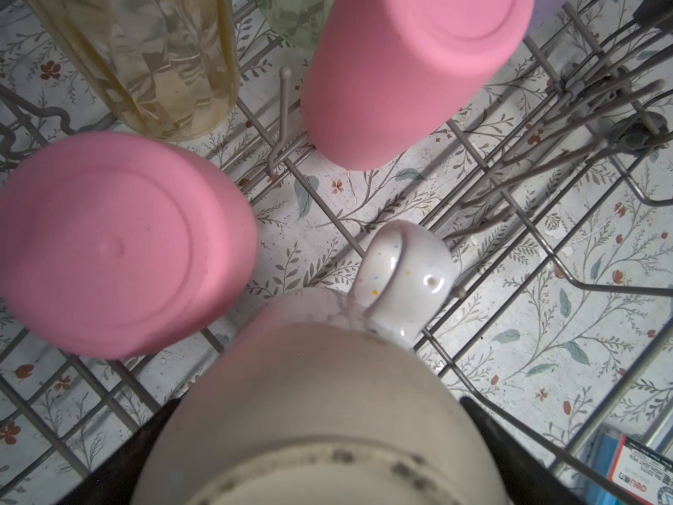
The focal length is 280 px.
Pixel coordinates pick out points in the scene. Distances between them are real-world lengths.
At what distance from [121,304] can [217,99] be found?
0.398ft

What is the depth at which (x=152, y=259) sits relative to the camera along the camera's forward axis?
0.243 feet

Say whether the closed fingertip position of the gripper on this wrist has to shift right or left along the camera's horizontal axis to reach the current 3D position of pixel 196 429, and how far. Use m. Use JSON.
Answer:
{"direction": "left", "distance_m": 0.021}

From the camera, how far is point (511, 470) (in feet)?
0.230

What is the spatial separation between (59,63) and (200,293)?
0.815 feet

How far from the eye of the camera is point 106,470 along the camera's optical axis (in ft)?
0.204

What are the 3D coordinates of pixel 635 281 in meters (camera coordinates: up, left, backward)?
(-0.025, -0.269, -0.274)

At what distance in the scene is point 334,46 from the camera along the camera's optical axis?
0.395 feet

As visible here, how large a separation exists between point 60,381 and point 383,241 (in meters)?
0.250

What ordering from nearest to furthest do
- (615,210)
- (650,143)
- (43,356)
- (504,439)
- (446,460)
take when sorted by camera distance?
(446,460) < (504,439) < (43,356) < (650,143) < (615,210)

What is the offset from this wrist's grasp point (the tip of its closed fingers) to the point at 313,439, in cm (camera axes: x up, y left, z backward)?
(2.1, -0.3, 4.6)

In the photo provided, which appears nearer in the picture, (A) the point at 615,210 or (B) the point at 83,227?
(B) the point at 83,227

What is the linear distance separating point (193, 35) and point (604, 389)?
0.382 metres

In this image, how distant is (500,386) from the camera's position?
0.247 meters

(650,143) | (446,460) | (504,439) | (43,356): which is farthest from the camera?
(650,143)

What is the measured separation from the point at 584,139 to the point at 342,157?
24.2 centimetres

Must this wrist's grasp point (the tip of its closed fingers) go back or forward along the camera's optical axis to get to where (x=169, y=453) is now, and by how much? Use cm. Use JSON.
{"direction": "back", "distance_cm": 3.9}

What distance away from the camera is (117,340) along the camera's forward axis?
7.4 centimetres

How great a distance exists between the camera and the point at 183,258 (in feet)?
0.251

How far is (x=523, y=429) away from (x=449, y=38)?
0.280m

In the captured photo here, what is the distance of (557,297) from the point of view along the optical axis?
260mm

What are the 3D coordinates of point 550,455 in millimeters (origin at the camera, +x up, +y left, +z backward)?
(-161, -180, -251)

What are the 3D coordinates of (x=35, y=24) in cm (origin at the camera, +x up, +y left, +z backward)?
(15.8, 22.3, -19.5)

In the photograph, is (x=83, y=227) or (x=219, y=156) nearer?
(x=83, y=227)

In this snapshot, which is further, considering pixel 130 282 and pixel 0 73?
pixel 0 73

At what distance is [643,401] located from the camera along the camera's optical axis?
0.885ft

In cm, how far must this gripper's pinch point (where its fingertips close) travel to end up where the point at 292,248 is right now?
14.2
